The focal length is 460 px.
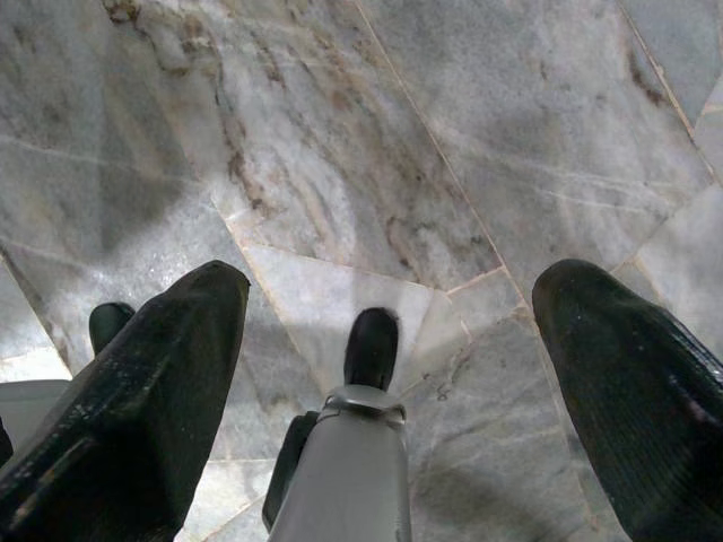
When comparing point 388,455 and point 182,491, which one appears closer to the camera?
point 182,491

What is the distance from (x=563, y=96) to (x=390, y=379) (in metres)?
0.470

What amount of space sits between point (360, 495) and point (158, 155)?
57.2 centimetres

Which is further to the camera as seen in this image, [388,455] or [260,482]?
[260,482]

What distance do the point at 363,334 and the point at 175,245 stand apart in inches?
11.59

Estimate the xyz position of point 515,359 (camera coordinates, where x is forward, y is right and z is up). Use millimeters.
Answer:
(655, 220, -130)

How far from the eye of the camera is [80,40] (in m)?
0.631

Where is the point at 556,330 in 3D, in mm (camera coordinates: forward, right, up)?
(91, 39, -12)

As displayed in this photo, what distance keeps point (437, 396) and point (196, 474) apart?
24.43 inches

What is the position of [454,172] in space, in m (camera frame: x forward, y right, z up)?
(0.643, 0.130, 0.138)

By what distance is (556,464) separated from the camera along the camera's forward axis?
66.2 cm

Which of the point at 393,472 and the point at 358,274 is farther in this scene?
the point at 358,274

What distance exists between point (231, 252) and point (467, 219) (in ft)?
1.111

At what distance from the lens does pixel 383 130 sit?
0.640 metres

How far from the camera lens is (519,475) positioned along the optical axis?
0.664 m

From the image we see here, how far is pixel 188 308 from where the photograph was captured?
0.242ft

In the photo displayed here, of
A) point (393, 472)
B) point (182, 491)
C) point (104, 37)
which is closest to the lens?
point (182, 491)

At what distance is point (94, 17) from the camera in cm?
63.0

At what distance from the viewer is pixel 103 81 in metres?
0.633

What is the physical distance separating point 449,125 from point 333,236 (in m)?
0.226

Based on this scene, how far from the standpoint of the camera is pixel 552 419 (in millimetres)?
658

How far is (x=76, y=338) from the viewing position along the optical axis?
0.646 meters

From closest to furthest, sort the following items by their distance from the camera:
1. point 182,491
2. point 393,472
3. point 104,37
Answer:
point 182,491, point 393,472, point 104,37
